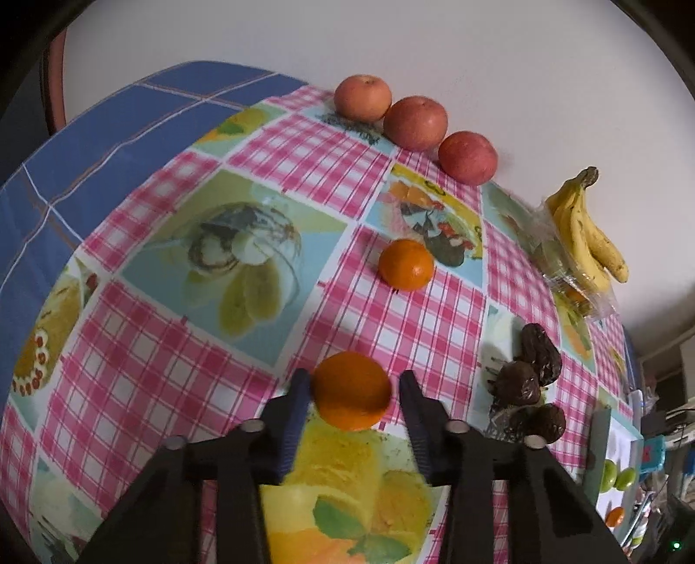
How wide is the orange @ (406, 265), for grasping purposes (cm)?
3.4
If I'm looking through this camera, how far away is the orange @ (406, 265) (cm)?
15.7
